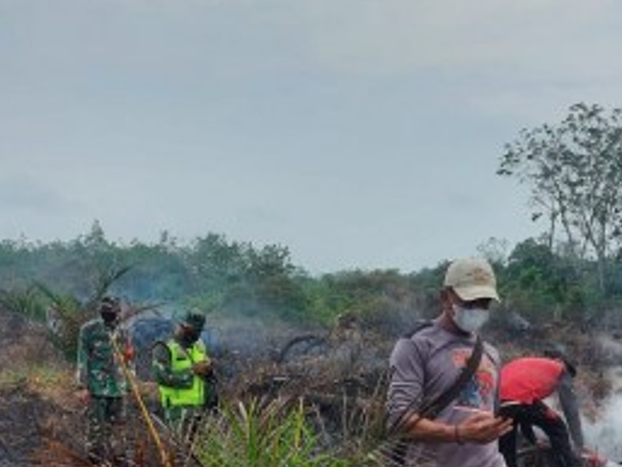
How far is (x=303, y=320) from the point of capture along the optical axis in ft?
80.0

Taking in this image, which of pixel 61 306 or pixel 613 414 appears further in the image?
pixel 61 306

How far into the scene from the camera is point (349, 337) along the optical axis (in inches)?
633

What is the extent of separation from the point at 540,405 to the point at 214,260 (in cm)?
2689

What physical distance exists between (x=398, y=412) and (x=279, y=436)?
1.52 feet

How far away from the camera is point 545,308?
2432cm

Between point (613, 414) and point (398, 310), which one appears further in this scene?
point (398, 310)

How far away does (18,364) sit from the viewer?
17.0 meters

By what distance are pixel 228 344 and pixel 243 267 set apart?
13053mm

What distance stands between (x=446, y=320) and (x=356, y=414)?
488 millimetres

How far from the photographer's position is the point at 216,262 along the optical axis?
106 ft

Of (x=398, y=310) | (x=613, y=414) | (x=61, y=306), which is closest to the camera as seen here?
(x=613, y=414)

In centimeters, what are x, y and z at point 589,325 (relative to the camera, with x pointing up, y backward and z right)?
(-229, -2231, 695)

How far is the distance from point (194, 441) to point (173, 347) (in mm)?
4166

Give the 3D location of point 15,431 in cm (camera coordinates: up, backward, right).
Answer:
(-235, -1091, -345)

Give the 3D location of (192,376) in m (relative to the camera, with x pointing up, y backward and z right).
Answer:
(-1.20, -7.65, -0.98)

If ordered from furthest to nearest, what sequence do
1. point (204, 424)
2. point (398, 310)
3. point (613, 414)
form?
point (398, 310) → point (613, 414) → point (204, 424)

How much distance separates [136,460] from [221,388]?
22.6 feet

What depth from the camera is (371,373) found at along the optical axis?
1120cm

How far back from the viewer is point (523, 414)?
6142 mm

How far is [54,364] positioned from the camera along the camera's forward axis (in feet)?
55.4

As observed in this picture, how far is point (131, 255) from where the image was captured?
113 feet
